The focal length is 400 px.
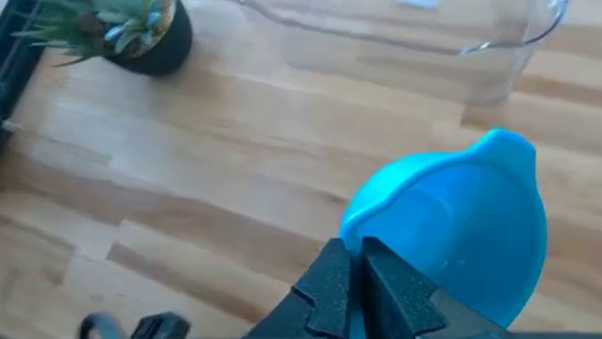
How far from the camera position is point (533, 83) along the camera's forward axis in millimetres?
346

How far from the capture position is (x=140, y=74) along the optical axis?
0.476m

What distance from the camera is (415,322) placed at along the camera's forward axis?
61 millimetres

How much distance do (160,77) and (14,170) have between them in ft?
0.690

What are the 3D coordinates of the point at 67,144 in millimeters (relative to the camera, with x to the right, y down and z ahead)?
(-271, -29, 475)

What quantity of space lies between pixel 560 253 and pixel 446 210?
0.241m

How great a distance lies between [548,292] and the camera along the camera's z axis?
0.968 ft

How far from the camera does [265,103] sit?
417mm

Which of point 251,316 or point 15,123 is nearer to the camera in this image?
point 251,316

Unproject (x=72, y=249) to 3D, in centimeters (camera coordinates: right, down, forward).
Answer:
(-24.2, 8.5, 42.8)

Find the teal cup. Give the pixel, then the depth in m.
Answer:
[456, 230], 0.126 m

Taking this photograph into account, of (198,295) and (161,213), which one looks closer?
(198,295)

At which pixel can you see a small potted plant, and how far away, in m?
(116, 12), 0.376 m

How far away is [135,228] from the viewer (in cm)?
41.4

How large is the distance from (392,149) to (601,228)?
0.175m

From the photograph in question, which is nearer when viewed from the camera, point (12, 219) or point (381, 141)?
point (381, 141)

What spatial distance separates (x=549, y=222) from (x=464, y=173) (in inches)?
9.68

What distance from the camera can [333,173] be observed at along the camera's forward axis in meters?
0.372

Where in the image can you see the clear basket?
(507, 37)

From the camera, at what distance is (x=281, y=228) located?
14.59 inches
